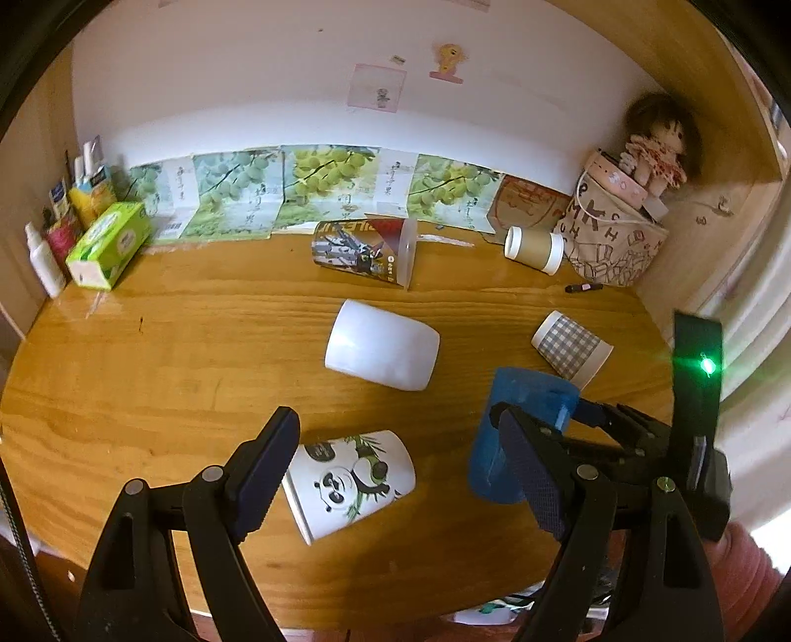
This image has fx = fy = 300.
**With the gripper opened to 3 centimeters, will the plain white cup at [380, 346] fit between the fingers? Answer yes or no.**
No

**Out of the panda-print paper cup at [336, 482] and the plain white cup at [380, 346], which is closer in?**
The panda-print paper cup

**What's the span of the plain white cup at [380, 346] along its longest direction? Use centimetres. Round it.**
9 centimeters

